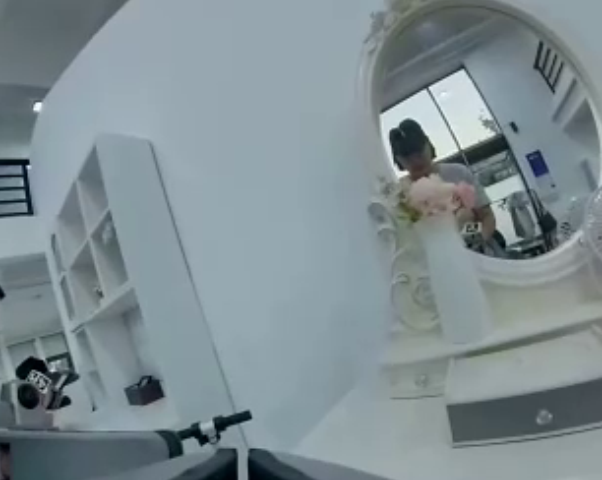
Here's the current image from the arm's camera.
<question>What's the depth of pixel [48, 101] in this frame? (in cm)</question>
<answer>About 207.2 centimetres.</answer>
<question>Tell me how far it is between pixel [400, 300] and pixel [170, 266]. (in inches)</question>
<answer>I get 31.7 inches.</answer>
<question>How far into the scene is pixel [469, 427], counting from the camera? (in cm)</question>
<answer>Roughly 33.2 centimetres from the viewpoint.</answer>
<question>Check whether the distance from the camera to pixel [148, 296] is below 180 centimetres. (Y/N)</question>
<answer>Y</answer>
